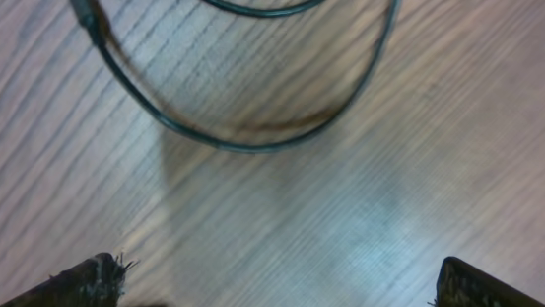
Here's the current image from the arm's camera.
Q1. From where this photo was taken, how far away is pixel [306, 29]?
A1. Around 19.6 cm

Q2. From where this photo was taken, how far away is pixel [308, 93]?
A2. Around 20.4 cm

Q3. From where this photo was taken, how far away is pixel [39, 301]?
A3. Around 6.6 cm

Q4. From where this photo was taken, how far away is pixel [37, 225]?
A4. Around 20.3 cm

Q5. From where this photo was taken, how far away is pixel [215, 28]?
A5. Around 19.0 cm

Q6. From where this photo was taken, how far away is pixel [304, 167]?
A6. Around 21.5 cm

